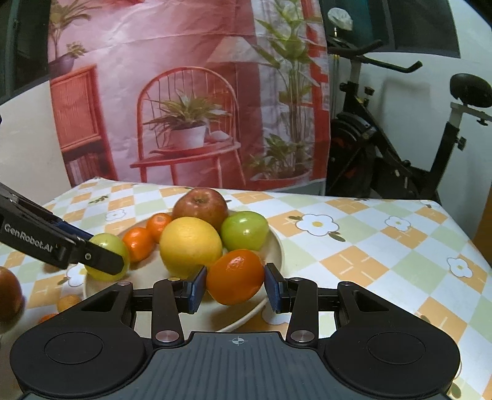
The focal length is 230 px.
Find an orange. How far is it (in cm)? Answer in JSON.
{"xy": [236, 275], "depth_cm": 12.5}
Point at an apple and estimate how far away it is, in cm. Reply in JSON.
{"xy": [204, 203], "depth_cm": 23.5}
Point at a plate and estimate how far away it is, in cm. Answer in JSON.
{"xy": [212, 317], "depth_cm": 16.8}
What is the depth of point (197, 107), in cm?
81.2
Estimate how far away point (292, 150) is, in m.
1.045
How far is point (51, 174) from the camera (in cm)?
89.9
